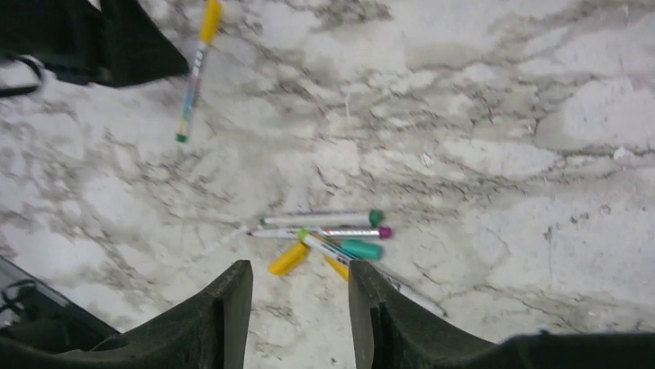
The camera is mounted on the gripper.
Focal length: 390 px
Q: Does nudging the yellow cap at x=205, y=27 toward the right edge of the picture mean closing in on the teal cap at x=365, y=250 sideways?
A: yes
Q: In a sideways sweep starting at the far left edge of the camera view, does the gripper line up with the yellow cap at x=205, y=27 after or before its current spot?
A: before
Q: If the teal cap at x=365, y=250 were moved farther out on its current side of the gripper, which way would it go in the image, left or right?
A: right
